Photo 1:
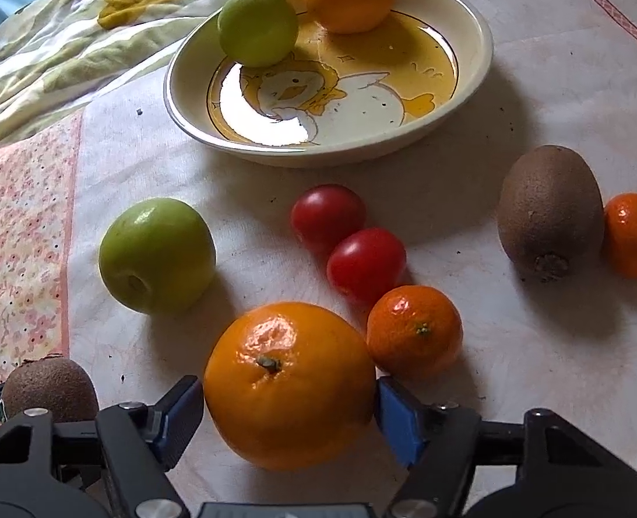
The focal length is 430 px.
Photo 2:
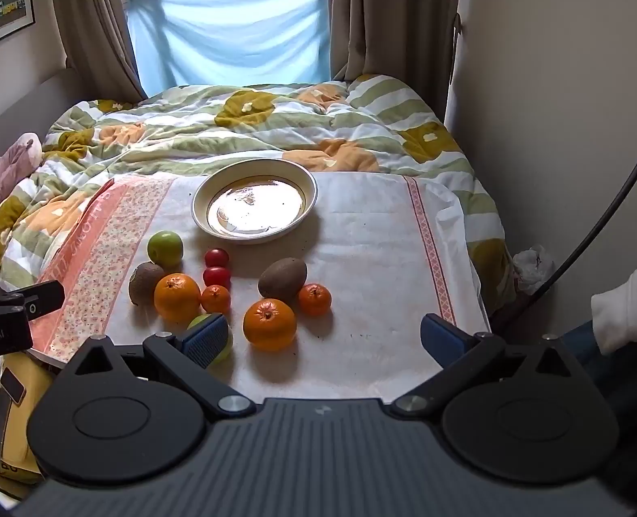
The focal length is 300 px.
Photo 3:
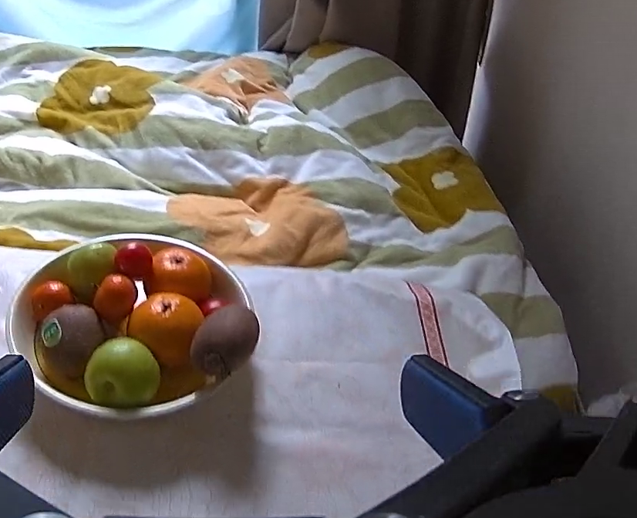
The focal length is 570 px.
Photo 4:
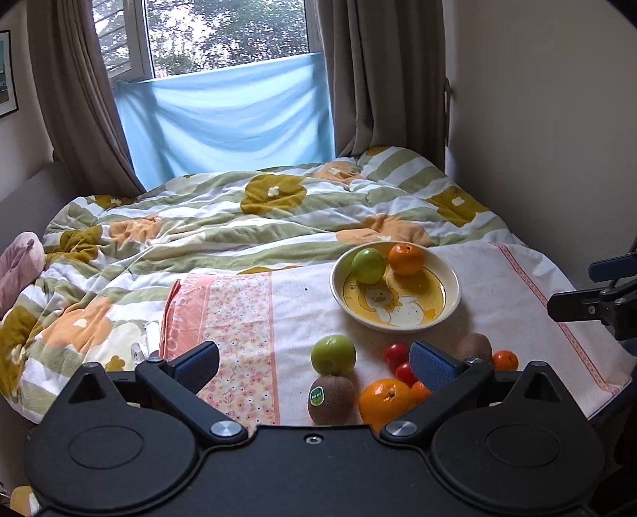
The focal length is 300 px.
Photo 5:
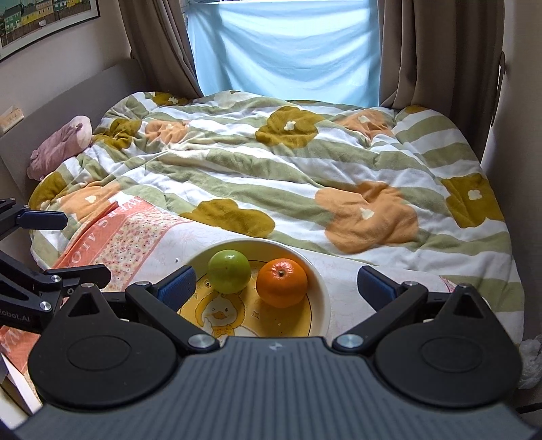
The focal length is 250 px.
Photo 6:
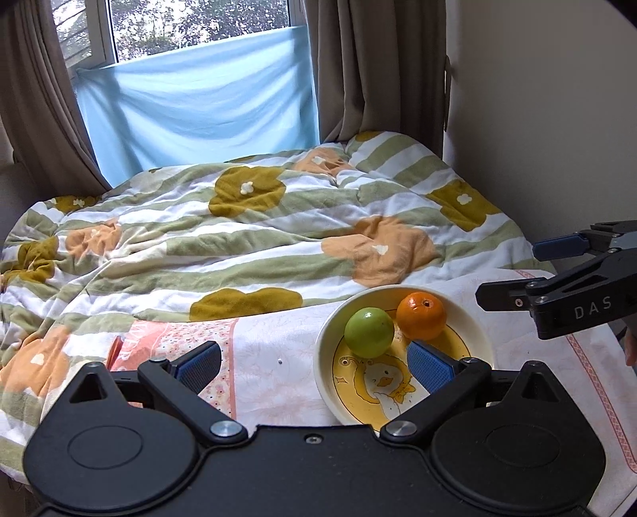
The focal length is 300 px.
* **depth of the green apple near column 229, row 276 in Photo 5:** 281 millimeters.
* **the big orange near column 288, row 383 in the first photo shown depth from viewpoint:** 117 millimeters.
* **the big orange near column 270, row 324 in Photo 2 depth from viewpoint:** 307 millimeters.
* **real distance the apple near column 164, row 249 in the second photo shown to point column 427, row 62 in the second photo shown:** 1457 millimeters.
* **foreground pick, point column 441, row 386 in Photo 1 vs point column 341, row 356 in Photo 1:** Point column 341, row 356 in Photo 1.
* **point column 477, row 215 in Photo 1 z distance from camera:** 201 millimeters.
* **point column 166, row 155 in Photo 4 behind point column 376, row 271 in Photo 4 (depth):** 988 millimeters.
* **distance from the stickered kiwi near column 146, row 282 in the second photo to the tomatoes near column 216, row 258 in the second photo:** 103 millimeters.
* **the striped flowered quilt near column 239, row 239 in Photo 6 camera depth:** 777 millimeters.
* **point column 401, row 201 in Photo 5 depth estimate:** 617 millimeters.
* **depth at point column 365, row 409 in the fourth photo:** 281 millimeters.
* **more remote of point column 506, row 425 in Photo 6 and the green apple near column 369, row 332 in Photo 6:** The green apple near column 369, row 332 in Photo 6.
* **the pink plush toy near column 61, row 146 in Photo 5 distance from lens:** 838 millimeters.
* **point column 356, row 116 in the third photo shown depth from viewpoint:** 1209 millimeters.
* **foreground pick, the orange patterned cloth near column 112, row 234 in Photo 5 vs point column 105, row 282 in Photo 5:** Point column 105, row 282 in Photo 5.
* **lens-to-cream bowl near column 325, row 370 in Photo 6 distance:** 297 millimeters.
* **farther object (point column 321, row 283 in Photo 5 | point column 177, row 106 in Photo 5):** Point column 177, row 106 in Photo 5.
